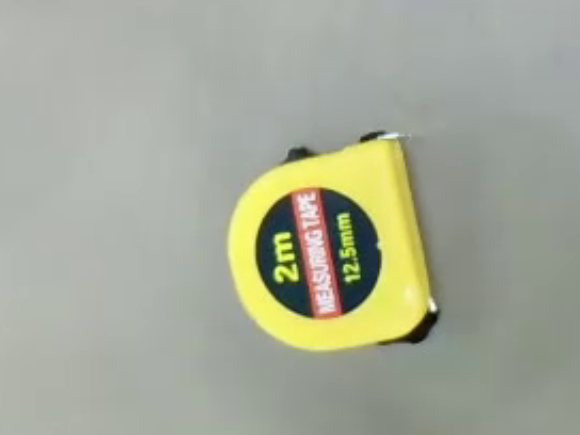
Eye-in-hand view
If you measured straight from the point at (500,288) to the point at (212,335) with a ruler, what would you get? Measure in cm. 9.9 centimetres
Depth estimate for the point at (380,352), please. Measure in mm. 249 millimetres
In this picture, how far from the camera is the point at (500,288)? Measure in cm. 23.5 centimetres
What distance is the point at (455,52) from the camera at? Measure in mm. 232 millimetres
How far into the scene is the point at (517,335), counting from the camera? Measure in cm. 23.5 centimetres
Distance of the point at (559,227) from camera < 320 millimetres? yes
